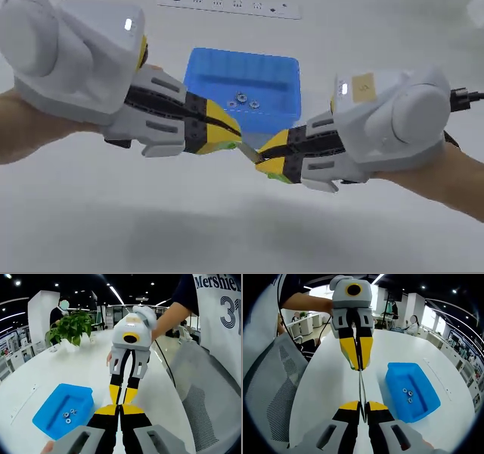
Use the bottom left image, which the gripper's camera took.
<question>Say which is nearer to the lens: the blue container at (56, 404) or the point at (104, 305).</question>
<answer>blue container at (56, 404)</answer>
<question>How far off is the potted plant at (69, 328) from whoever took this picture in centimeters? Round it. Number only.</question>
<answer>51</answer>
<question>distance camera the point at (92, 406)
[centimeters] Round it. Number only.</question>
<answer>23</answer>
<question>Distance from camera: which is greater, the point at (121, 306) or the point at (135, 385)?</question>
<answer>point at (121, 306)</answer>
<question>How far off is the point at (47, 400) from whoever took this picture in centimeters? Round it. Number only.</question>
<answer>18</answer>
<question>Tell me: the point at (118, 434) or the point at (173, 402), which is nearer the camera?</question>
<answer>point at (118, 434)</answer>
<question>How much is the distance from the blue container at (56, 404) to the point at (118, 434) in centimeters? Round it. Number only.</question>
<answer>20</answer>
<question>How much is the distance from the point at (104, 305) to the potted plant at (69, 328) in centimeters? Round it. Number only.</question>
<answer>553</answer>
